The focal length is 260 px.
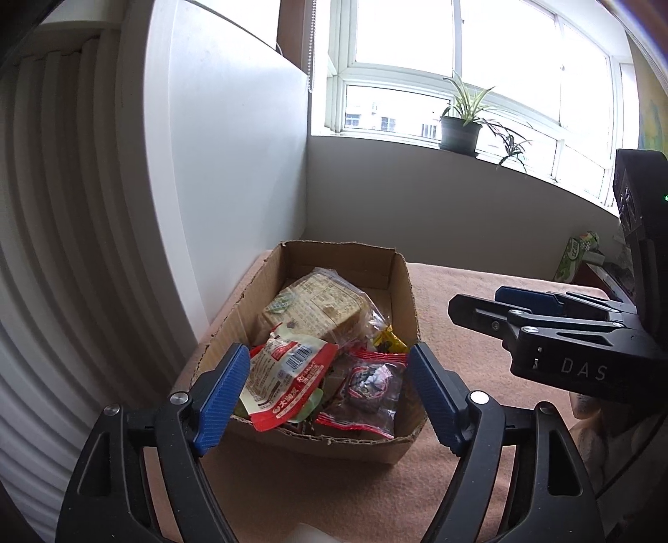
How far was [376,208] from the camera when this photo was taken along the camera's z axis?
809 mm

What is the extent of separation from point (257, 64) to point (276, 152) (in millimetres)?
200

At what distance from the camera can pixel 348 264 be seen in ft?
1.170

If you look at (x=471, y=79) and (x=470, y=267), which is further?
(x=471, y=79)

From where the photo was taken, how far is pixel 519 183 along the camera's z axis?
674 millimetres

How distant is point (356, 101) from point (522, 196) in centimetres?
106.9

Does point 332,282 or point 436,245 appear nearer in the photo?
point 332,282

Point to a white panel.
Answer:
(225, 167)

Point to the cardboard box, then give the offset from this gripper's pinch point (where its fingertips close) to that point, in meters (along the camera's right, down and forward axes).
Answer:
(406, 293), offset (0.086, -0.018, 0.145)

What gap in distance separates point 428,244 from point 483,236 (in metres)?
0.218

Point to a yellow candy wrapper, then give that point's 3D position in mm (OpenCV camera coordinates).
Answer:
(388,339), at (55, 57, 228)

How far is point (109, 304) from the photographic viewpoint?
9.46 inches

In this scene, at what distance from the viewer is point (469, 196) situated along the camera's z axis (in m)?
0.737

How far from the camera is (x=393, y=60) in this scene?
3.477 ft

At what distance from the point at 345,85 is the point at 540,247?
130.4 centimetres

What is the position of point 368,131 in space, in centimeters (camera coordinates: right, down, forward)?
(23.2, -86.0, 133.0)

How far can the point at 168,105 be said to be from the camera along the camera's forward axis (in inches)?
6.08

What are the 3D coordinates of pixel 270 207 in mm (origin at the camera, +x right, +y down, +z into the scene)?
(-120, -142, 502)

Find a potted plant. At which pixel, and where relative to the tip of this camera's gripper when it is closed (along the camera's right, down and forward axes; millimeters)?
[459,133], offset (413, -492, 516)

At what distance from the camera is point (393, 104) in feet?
4.033

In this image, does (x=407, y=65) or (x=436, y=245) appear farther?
(x=407, y=65)
